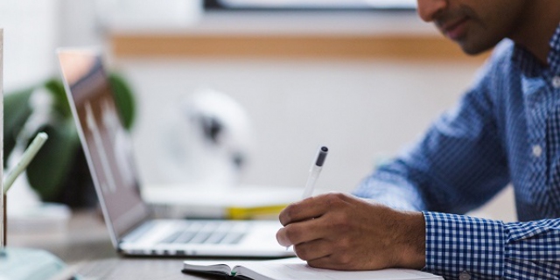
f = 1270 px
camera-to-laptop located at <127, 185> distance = 154 cm.
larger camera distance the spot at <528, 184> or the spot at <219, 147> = The spot at <219, 147>.
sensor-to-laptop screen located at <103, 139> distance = 147 cm.
